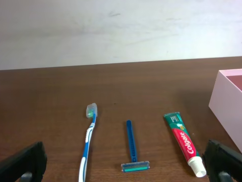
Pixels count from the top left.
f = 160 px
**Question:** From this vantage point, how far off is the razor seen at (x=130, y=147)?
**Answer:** Roughly 30cm.

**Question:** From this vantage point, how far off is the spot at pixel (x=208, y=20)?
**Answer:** Roughly 54cm.

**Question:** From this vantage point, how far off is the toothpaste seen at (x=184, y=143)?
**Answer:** Roughly 28cm.

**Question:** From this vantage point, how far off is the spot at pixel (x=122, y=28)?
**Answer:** Roughly 57cm.

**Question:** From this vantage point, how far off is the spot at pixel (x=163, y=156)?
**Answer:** Roughly 28cm.

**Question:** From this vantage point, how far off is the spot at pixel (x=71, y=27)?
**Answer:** Roughly 57cm.

